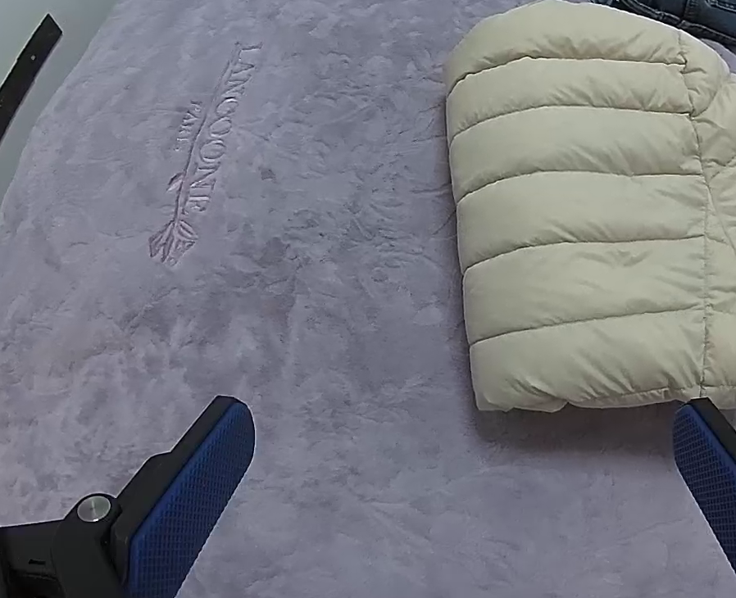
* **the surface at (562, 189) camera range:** 30.5cm
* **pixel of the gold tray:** Not visible
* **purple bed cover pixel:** (294, 156)
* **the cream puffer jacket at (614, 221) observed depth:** 29.1cm
